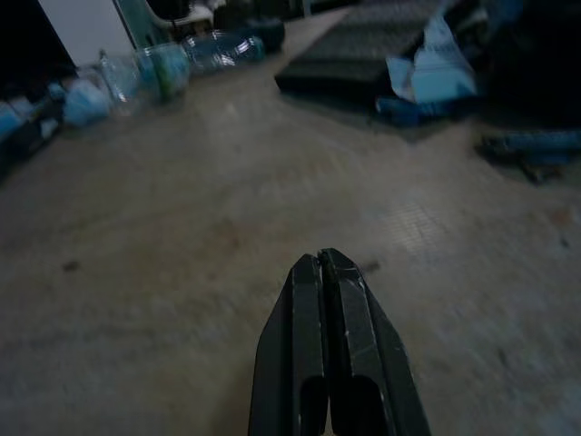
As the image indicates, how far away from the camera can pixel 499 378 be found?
0.131 m

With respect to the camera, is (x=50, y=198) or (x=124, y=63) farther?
(x=124, y=63)

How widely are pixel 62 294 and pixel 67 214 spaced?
0.291ft

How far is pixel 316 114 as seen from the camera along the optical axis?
12.80 inches

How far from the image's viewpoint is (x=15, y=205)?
306 mm

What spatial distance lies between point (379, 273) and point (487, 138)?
0.132 m

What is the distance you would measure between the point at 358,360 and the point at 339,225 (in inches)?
5.73

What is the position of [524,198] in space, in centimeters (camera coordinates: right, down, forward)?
(12.2, -1.0, 19.9)

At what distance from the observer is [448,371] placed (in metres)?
0.137

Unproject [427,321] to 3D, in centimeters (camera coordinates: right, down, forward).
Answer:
(5.4, 4.3, 15.4)

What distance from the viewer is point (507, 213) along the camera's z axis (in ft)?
0.633

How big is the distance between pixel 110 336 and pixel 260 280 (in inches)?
3.05

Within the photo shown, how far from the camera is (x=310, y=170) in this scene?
0.260m

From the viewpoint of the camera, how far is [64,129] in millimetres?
423

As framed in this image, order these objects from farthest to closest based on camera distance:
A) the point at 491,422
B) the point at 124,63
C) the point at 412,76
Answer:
the point at 124,63 → the point at 412,76 → the point at 491,422

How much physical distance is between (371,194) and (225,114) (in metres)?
0.200

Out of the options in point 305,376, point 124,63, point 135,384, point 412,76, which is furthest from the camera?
point 124,63

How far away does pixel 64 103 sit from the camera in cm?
44.0

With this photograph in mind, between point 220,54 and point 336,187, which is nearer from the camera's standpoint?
point 336,187

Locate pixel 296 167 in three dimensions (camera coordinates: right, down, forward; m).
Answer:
(0.001, -0.035, 0.266)

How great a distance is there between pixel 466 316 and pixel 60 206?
29.2 cm

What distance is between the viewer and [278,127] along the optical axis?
1.055 feet

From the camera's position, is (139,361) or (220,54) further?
(220,54)
